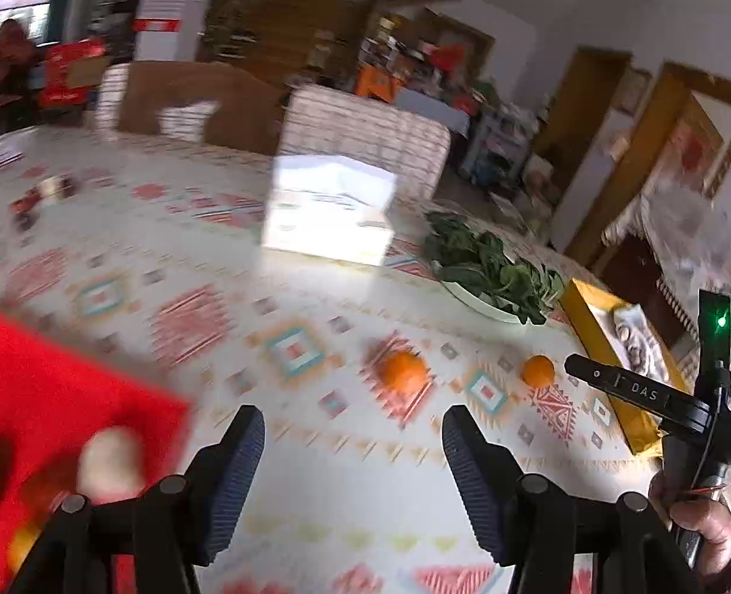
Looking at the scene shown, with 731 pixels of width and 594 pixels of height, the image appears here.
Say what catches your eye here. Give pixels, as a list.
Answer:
- red tray (31, 386)

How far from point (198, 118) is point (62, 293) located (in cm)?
63.9

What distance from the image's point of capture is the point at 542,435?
1.000 ft

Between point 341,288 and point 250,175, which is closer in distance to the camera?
point 341,288

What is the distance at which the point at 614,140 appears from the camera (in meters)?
2.125

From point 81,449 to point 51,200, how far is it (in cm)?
36.6

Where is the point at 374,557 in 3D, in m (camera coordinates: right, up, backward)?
(0.007, -0.159, -0.182)

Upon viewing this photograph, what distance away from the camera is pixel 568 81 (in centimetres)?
292.6

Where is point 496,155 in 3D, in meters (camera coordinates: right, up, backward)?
(1.450, 1.570, -3.617)

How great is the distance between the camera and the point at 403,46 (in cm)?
249.0

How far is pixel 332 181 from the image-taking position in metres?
0.384

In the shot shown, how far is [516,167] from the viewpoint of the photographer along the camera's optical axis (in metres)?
3.615

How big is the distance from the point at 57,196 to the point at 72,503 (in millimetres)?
476

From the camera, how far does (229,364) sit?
26.1 cm

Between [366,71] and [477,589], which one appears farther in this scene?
[366,71]

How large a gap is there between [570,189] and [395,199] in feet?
9.715

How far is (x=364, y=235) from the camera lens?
0.394m

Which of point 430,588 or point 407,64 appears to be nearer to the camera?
point 430,588
